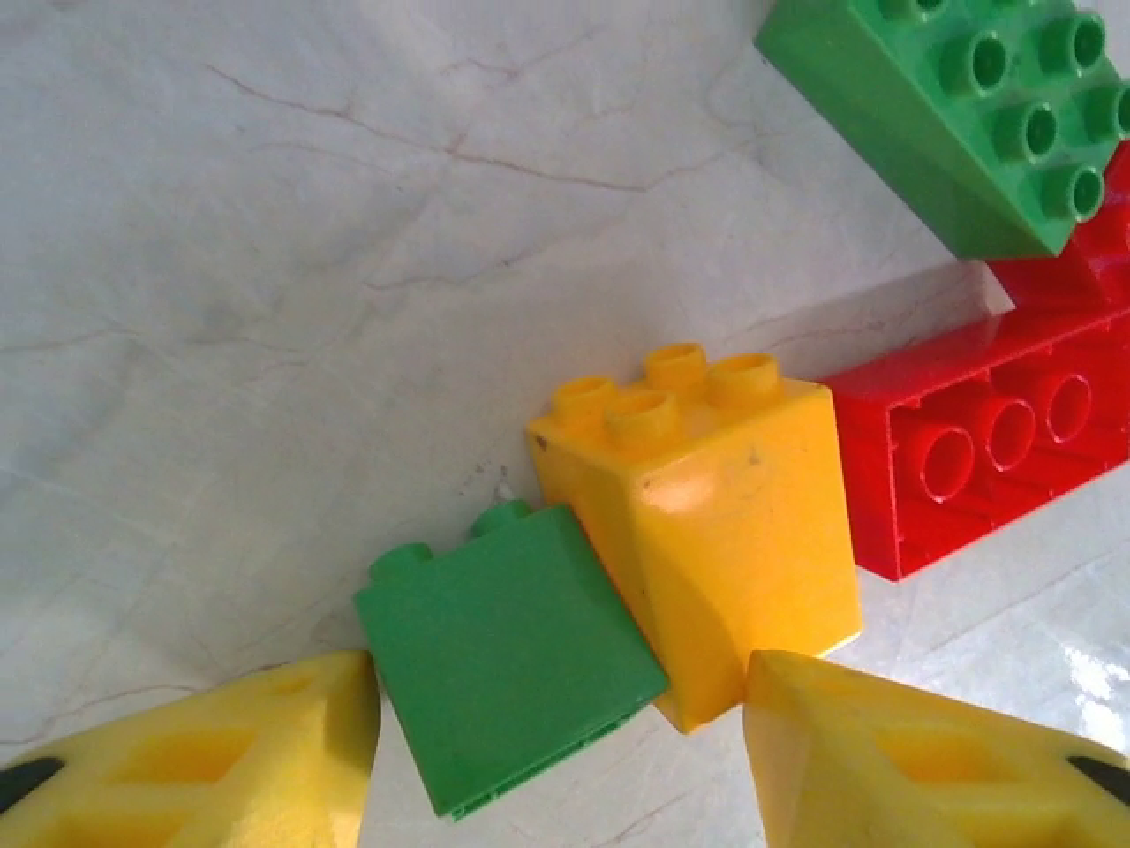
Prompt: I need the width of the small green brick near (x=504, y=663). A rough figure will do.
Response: Around 3 centimetres, I'd say.

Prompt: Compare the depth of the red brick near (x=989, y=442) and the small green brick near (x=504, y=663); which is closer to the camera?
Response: the small green brick

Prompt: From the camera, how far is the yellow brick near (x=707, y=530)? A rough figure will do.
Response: Somewhere near 9 centimetres.

